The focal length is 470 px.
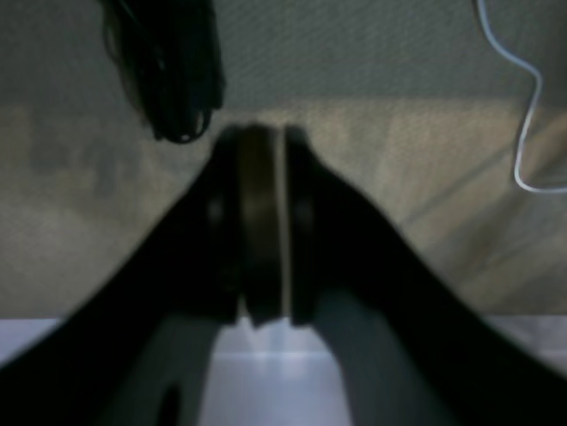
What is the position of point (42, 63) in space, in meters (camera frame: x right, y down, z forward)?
(-0.318, -0.197, 0.609)

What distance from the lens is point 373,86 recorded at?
0.64 m

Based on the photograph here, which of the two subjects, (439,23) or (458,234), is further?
(458,234)

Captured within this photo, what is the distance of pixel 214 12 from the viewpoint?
1.839 feet

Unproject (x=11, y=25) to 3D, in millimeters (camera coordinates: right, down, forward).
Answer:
(-338, -233, 570)

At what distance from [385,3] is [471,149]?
28.1 centimetres

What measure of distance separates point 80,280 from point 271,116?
1.762 feet

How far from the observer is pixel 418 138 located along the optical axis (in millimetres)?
712

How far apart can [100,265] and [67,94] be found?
1.229 feet

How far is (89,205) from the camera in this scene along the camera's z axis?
79.1cm

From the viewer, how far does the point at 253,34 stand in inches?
23.05

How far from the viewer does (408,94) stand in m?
0.66

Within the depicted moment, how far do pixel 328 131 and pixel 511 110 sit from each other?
0.27 meters

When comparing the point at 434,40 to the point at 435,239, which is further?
the point at 435,239

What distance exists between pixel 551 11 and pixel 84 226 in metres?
0.78

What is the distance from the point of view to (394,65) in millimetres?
625

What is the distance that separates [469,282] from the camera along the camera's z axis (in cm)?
96.1

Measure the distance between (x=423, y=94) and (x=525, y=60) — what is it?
138mm

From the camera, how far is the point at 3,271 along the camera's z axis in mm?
903

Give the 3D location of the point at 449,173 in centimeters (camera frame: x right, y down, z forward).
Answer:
(26.8, -6.4, 76.1)
